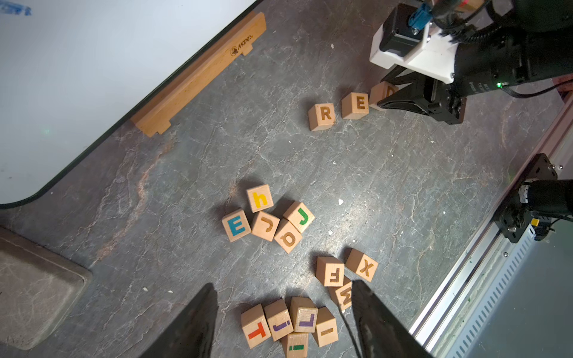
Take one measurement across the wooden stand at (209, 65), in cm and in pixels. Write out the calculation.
Actual size ~ 18.9 cm
Endpoints: (141, 130), (263, 16)
Apparent size = sqrt((263 - 141)**2 + (130 - 16)**2) = 167 px
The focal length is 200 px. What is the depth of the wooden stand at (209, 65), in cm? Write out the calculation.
Distance = focal length * actual size / apparent size = 200 * 18.9 / 167 = 22.6 cm
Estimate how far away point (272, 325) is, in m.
0.258
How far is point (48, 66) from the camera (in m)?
0.147
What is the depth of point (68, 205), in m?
0.235
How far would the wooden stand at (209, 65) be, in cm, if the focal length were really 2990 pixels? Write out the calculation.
Distance = focal length * actual size / apparent size = 2990 * 18.9 / 167 = 338.4 cm
